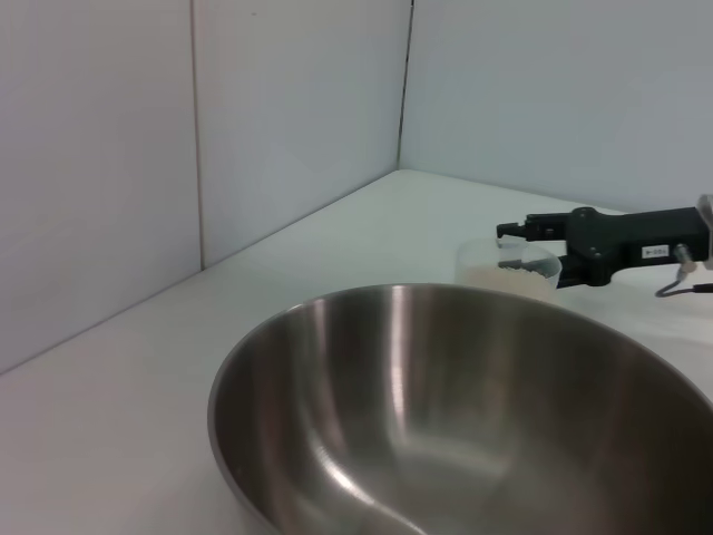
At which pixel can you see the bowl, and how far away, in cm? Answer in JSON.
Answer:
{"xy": [446, 414], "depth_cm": 39.3}

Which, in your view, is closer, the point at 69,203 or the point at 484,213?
the point at 69,203

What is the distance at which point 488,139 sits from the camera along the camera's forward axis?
83.8cm

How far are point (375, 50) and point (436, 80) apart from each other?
10.9 cm

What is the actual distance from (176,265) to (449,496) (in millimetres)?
309

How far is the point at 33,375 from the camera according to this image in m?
0.445

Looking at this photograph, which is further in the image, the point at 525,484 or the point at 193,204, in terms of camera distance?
the point at 193,204

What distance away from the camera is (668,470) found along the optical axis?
12.44 inches

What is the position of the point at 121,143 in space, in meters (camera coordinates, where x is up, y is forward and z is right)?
(0.089, 0.477, -0.158)

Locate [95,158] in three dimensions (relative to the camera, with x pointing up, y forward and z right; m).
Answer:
(0.075, 0.460, -0.171)

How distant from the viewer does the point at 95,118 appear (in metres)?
0.451

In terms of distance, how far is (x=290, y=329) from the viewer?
35.4 centimetres

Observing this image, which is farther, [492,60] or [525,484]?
[492,60]

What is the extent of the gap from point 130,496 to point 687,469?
27.0 centimetres

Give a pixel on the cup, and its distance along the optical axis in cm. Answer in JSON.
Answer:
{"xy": [504, 269], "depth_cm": 47.4}

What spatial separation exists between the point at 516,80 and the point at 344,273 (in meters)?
0.354

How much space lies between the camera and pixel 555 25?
0.753 meters

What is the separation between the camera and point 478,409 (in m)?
0.390

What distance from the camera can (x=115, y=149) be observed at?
473mm
